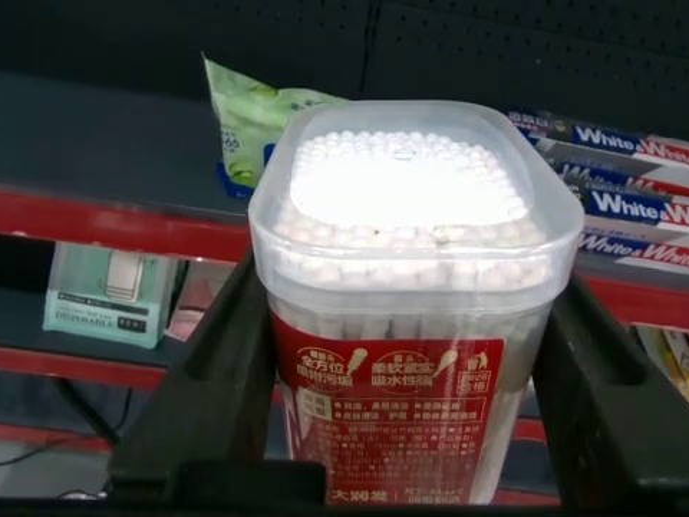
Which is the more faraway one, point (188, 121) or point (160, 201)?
point (188, 121)

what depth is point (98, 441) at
~1013 millimeters

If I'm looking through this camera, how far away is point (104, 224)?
~409 millimeters

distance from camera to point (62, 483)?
~1075 millimeters

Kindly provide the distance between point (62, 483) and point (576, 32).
~1297 millimeters

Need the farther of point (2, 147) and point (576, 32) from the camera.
point (576, 32)

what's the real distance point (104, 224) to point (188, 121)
~131 millimeters

